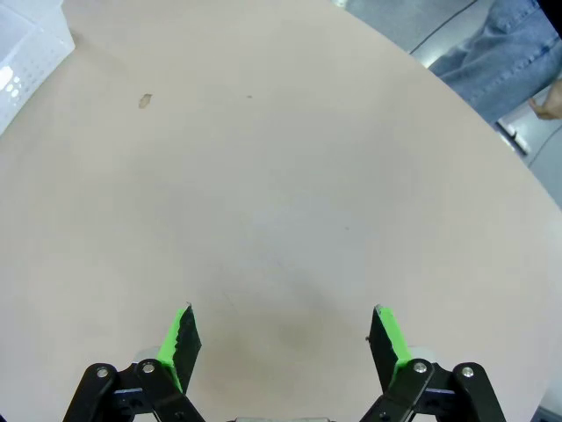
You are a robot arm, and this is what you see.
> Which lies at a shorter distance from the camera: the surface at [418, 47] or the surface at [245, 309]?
surface at [245, 309]
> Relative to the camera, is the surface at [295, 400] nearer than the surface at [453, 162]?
yes
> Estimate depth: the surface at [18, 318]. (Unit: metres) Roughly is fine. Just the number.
0.21
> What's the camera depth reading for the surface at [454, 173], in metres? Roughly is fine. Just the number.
0.29
